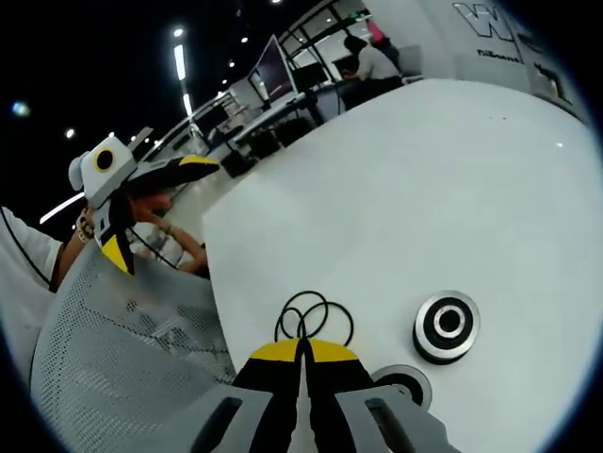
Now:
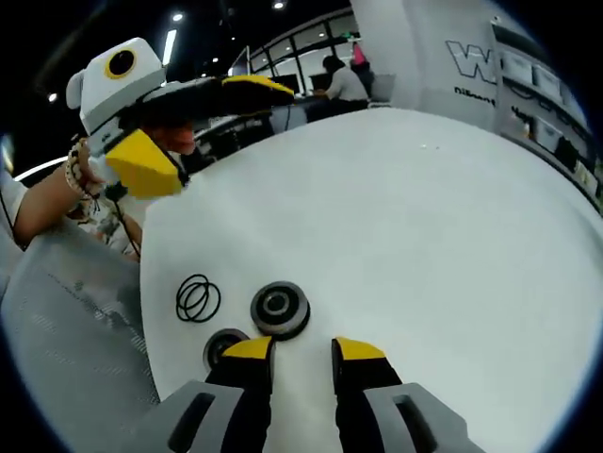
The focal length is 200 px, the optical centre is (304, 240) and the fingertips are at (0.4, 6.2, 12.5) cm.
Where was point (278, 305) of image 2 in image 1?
[452, 323]
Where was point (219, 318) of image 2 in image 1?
[357, 348]
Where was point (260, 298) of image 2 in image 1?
[427, 316]
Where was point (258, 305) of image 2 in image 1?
[426, 326]
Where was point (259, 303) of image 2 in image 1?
[427, 323]
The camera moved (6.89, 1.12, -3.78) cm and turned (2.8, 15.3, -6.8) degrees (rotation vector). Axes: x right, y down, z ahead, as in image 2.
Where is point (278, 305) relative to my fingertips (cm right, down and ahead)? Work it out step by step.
In image 1: (452, 323)
Lens distortion: too large to triangulate
Depth by eye ≈ 13.3 cm
Right of the camera ≈ -1.8 cm
Down from the camera ≈ 4.5 cm
From the fingertips = (right, down, depth) − fingertips = (-1.8, 4.5, 13.3) − (0.4, 6.2, 12.5) = (-2.2, -1.7, 0.8) cm
Would the fingertips close on that exact spot? maybe
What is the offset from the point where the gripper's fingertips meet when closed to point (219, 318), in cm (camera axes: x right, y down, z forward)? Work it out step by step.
In image 1: (357, 348)
Lens distortion: too large to triangulate
Depth by eye ≈ 15.3 cm
Right of the camera ≈ -7.4 cm
Down from the camera ≈ 6.8 cm
From the fingertips = (right, down, depth) − fingertips = (-7.4, 6.8, 15.3) − (0.4, 6.2, 12.5) = (-7.8, 0.6, 2.8) cm
Would the fingertips close on that exact spot? no
